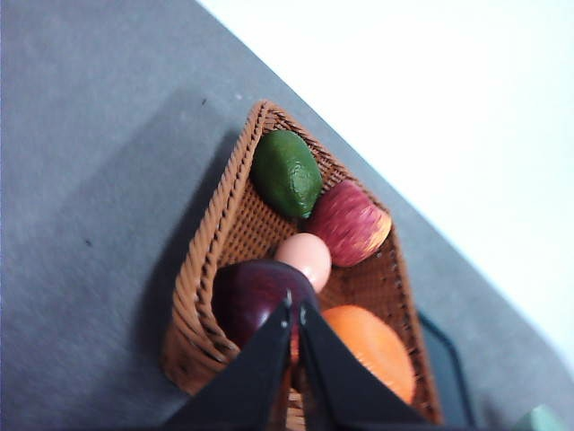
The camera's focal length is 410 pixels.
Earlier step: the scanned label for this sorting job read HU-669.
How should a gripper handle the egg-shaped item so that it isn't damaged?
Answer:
Gently, with a light grip
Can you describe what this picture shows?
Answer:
A brown basket on a dark grey surface holds several fruit-like items in green, red, pink, dark purple and orange, with a blurry gripper in front.
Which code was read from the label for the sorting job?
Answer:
HU-669
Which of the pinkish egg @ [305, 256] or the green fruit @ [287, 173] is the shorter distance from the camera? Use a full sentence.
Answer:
Of the green fruit @ [287, 173] and the pinkish egg @ [305, 256], the one nearer the lens is the pinkish egg.
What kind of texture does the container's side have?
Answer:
A woven, wicker-like texture
